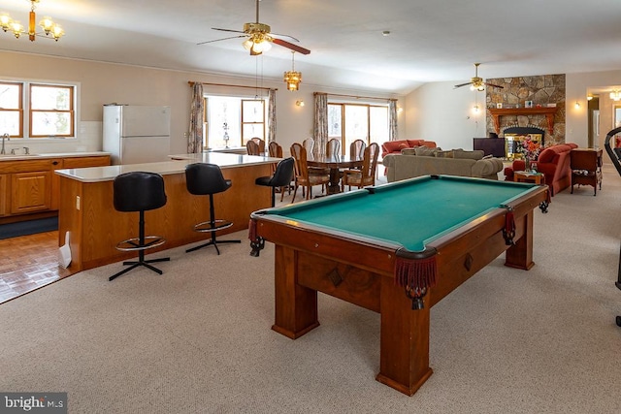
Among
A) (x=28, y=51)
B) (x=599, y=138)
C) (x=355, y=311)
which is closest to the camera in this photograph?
(x=355, y=311)

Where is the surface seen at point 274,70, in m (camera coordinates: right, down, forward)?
(-0.88, -3.30, 10.04)

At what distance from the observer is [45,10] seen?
18.6 feet

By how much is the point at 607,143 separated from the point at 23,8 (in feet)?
23.0

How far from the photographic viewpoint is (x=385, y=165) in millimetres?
9148

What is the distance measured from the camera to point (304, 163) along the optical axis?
7.48 meters

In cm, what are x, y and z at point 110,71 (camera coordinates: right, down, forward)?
(-368, -250, 766)

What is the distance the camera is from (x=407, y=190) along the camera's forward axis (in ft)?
13.0

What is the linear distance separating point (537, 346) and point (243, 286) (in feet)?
7.70

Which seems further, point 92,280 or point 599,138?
point 599,138

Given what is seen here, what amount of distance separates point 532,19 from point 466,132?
26.8 feet

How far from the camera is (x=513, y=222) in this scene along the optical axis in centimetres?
294

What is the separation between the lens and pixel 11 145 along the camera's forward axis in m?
6.69

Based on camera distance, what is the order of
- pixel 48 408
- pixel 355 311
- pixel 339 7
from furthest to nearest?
pixel 339 7 → pixel 355 311 → pixel 48 408

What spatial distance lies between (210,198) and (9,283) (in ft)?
6.83

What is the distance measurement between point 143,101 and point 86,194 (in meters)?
4.63

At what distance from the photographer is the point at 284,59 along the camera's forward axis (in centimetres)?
958

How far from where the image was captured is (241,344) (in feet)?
9.04

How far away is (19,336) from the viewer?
9.35 ft

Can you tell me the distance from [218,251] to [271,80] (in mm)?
6861

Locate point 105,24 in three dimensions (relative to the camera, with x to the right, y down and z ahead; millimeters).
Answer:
(-3149, -2799, 6395)

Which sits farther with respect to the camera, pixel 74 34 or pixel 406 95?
pixel 406 95

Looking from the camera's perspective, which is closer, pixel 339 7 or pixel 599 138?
pixel 339 7
